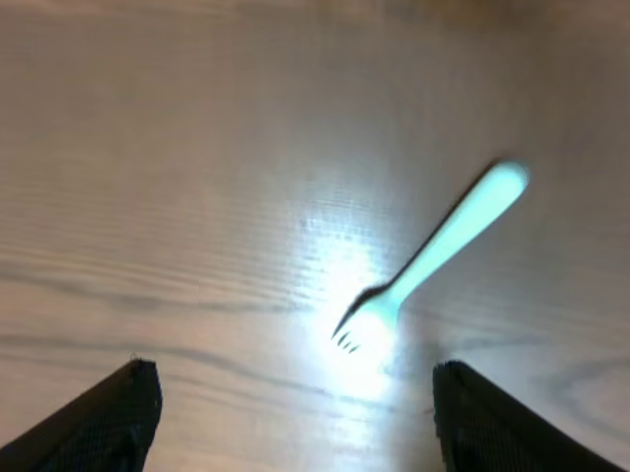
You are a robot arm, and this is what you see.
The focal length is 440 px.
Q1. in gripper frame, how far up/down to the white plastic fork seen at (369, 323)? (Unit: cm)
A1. You'd move 10.4 centimetres down.

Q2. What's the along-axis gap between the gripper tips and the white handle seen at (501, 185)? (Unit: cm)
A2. It's 15.7 centimetres.

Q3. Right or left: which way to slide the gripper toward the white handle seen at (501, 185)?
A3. The answer is right.

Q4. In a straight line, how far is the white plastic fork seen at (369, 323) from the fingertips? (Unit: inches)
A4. My estimate: 7.6 inches.

